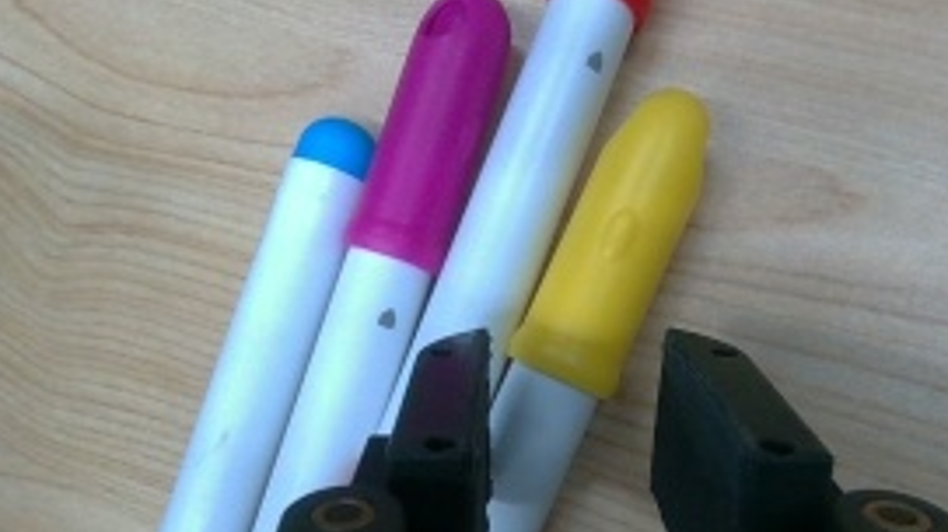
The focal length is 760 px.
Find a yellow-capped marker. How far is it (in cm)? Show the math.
Pixel: (606, 271)
Edges: (557, 379), (684, 91)
Apparent size = √((684 − 557)² + (379 − 91)²) = 315 px
Actual size ≈ 4.7 cm
Distance = focal length × actual size ÷ apparent size = 760 × 4.7 ÷ 315 = 11.3 cm
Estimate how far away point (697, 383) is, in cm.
8.3
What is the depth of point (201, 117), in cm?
15.0
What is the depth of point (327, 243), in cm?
12.5
